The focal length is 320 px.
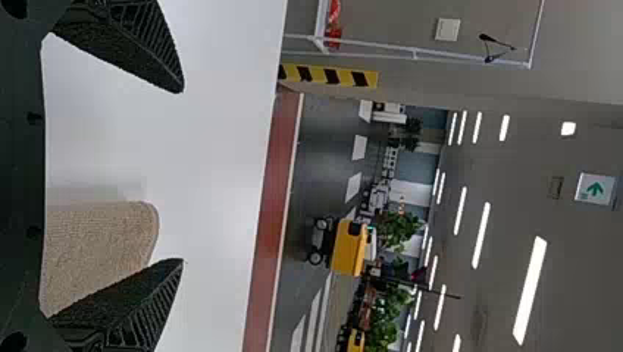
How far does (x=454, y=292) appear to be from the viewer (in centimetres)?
735.0

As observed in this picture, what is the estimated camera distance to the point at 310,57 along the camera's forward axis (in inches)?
82.47

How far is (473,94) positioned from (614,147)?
5.689 feet

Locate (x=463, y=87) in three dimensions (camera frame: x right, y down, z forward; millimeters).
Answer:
(899, -519, 1874)

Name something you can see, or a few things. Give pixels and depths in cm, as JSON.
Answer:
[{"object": "yellow cart", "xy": [348, 247], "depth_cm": 432.1}]

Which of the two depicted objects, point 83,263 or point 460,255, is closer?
point 83,263

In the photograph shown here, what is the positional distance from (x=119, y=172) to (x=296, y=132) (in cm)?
313.2

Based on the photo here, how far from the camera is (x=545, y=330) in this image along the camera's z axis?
10.365 feet

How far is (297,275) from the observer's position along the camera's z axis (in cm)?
432.8

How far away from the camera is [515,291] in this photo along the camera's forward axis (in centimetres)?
408.9

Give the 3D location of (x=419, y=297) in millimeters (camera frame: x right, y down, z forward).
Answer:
(3992, 4544, 11736)

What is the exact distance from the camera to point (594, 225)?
2.722 metres

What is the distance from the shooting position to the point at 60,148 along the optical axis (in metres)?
0.237

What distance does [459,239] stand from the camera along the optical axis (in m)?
7.907

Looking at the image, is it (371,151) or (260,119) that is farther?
(371,151)

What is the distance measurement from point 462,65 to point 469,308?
223.10 inches

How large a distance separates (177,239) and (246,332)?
2.984 m

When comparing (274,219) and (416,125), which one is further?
(416,125)
